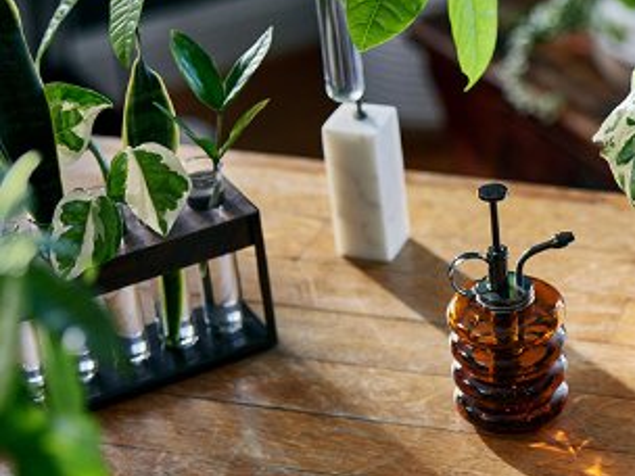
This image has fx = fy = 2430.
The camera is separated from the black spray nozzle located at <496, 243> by 1.41 m.
